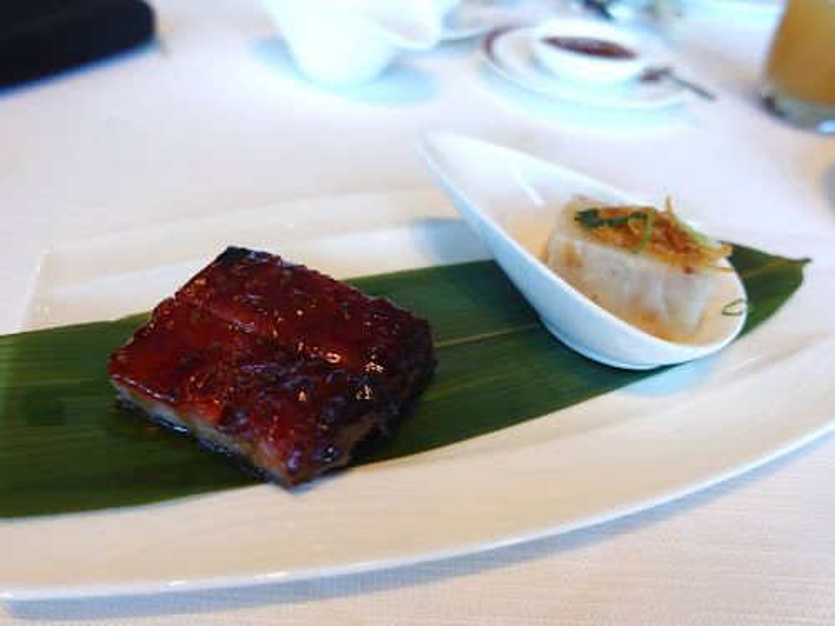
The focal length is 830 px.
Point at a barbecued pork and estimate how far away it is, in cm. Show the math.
Position in the image: (276, 364)
Edge pixels: (112, 354), (430, 374)
Size in the image = sqrt((430 - 112)**2 + (374 - 354)**2) = 319 px
True size ~ 9.3 cm
Distance = focal length * true size / size in the image = 830 * 9.3 / 319 = 24.2 cm
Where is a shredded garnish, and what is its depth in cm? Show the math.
Position in the image: (655, 234)
Edge pixels: (576, 212), (732, 269)
Size in the image = sqrt((732 - 576)**2 + (269 - 212)**2) = 166 px
True size ~ 5.7 cm
Distance = focal length * true size / size in the image = 830 * 5.7 / 166 = 28.5 cm
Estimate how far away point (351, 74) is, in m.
0.418
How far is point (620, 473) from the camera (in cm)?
23.6
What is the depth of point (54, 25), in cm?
38.4
